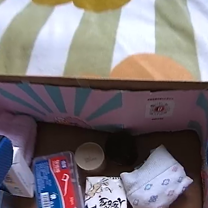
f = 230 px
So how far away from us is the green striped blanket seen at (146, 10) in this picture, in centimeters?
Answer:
44.5 cm
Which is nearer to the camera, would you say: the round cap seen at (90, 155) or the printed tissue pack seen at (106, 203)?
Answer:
the printed tissue pack
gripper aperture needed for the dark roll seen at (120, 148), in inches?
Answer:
1.5 in
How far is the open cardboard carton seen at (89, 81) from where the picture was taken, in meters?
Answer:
0.234 m
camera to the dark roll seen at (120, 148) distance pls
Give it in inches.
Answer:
10.5 in
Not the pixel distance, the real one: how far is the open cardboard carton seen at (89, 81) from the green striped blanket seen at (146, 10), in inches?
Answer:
10.4 in
